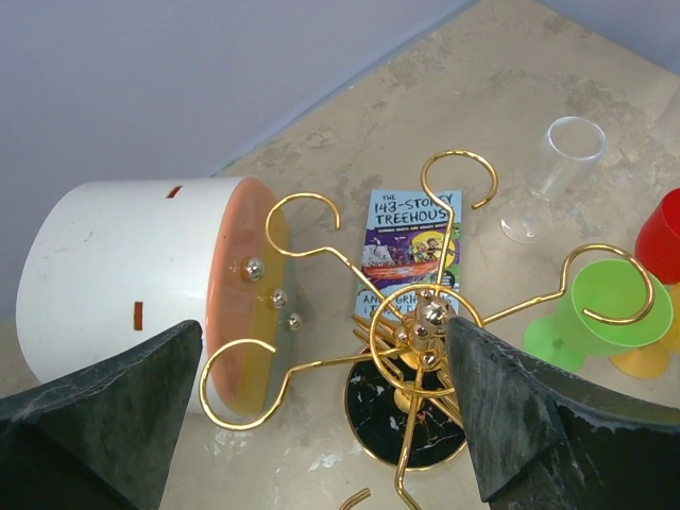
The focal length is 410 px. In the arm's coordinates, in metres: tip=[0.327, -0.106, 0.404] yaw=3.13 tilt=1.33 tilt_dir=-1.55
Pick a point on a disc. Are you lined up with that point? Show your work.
Disc: pixel (376, 419)
Spot straight below the gripper: (369, 433)
Error right in the picture ≈ 0.009 m
Error up in the picture ≈ 0.015 m
Picture right, in the arm's axes = (cos(yaw), sin(yaw)) = (cos(3.13), sin(3.13)) = (-1.000, 0.012)
Picture up, in the arm's axes = (-sin(yaw), cos(yaw)) = (-0.012, -1.000)
Move = error right × picture right + error up × picture up = 0.009 × (-1.000, 0.012) + 0.015 × (-0.012, -1.000) = (-0.009, -0.015) m
New position = tip + move = (0.327, -0.106) + (-0.009, -0.015) = (0.318, -0.121) m
Distance to move = √((-0.009)² + (-0.015)²) = 0.017 m
Lined up (within 0.02 m)? 0.017 < 0.02, so yes
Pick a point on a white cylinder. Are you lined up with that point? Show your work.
White cylinder: pixel (131, 259)
Spot straight below the gripper: (369, 433)
Error right in the picture ≈ -0.173 m
Error up in the picture ≈ 0.105 m
Picture right, in the arm's axes = (cos(yaw), sin(yaw)) = (cos(3.13), sin(3.13)) = (-1.000, 0.012)
Picture up, in the arm's axes = (-sin(yaw), cos(yaw)) = (-0.012, -1.000)
Move = error right × picture right + error up × picture up = -0.173 × (-1.000, 0.012) + 0.105 × (-0.012, -1.000) = (0.172, -0.107) m
New position = tip + move = (0.327, -0.106) + (0.172, -0.107) = (0.499, -0.213) m
Distance to move = √(0.172² + (-0.107)²) = 0.203 m
Lined up (within 0.02 m)? 0.203 ≥ 0.02, so no
